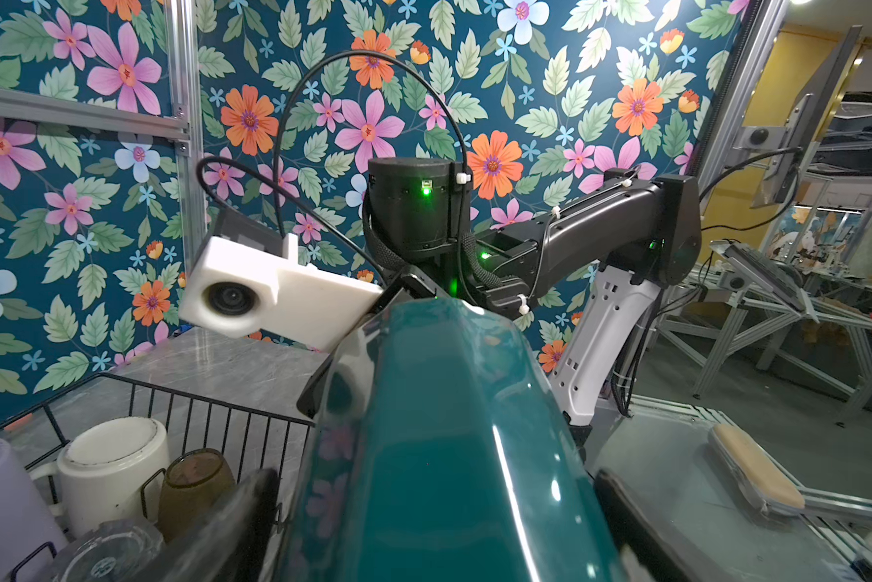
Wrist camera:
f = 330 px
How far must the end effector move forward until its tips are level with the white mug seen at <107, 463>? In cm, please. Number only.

16.1

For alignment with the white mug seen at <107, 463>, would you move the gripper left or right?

left

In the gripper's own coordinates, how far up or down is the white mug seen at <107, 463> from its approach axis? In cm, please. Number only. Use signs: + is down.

18.7

